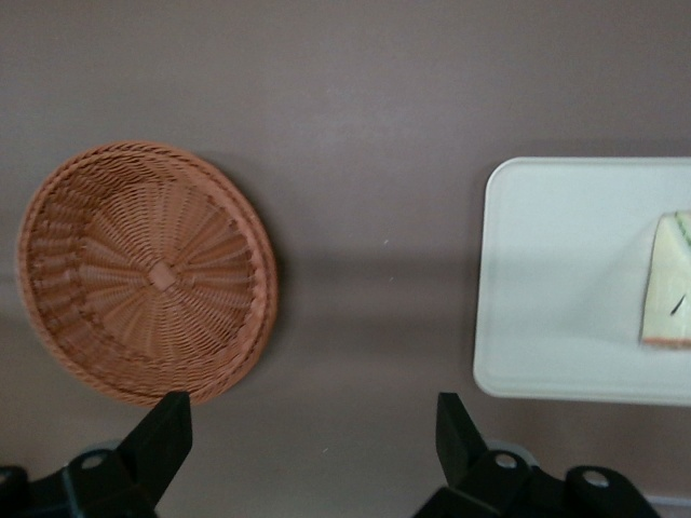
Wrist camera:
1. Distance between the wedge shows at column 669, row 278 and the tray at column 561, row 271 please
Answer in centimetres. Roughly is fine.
That's roughly 10 centimetres.
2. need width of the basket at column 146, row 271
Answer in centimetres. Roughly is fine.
Just about 29 centimetres.
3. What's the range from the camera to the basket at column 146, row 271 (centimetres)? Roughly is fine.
Close to 49 centimetres.
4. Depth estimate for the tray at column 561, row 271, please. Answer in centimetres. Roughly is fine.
Its depth is about 46 centimetres.
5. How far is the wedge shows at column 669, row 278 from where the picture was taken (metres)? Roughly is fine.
The camera is 0.43 metres from the wedge shows at column 669, row 278.
